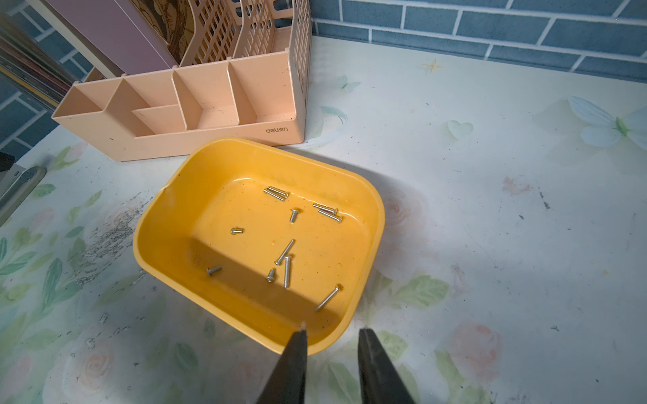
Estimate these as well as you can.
Prompt: Estimate the camera's range to the point at (82, 202).
Response: 36.5 cm.

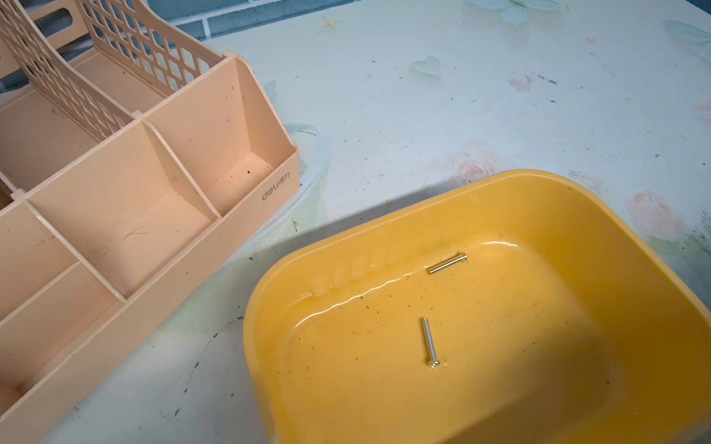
Prompt: Estimate the camera's range to the point at (117, 228).
Response: 23.9 cm.

